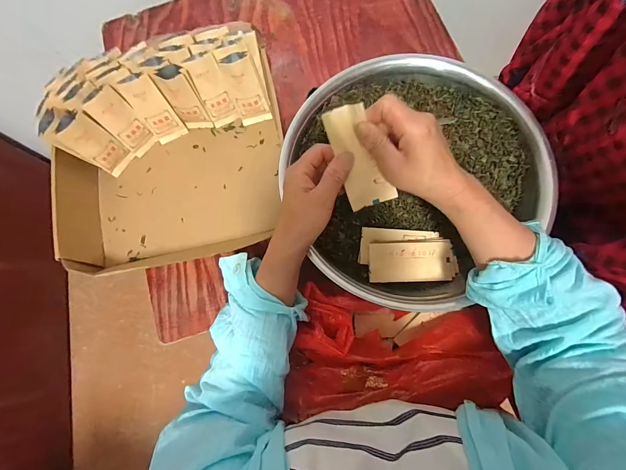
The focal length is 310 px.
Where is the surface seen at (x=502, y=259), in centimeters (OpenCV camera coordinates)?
(19.0, 2.5, 30.9)

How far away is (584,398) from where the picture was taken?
10.21 inches

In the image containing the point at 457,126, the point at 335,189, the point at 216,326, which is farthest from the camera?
the point at 457,126

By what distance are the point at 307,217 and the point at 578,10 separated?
36.8 cm

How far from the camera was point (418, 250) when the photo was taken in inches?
16.42

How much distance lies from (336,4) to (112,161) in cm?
48.5

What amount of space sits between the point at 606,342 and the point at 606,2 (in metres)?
0.32

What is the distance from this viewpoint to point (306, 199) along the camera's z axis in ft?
1.03

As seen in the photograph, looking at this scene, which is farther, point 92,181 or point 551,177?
point 92,181

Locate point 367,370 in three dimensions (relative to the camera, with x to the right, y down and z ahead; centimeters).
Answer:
(6.9, 17.2, 39.0)

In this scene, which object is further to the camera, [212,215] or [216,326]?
[212,215]

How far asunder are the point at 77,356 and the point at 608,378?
1.22 meters

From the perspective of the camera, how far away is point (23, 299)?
2.781 ft

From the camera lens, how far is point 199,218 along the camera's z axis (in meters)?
0.50

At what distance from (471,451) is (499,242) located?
0.620 feet

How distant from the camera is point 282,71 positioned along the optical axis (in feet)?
1.80

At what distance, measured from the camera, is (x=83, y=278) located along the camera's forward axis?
991 mm

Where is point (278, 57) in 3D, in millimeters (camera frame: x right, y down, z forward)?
(-63, -321, 555)

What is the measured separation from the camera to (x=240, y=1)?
0.58 m

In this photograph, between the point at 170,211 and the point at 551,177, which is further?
the point at 170,211

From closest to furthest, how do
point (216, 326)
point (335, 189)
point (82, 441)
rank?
1. point (335, 189)
2. point (216, 326)
3. point (82, 441)

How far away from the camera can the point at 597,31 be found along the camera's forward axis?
303 mm

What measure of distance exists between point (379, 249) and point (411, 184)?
12.5 centimetres
